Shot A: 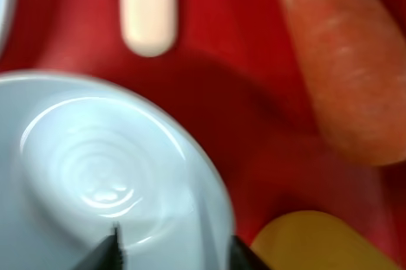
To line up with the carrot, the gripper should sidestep right.
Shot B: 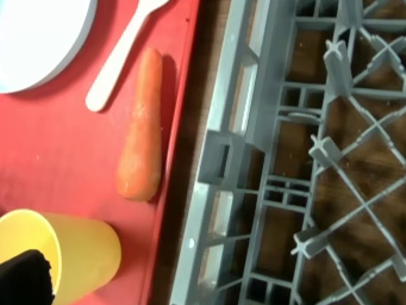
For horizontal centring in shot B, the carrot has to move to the right.
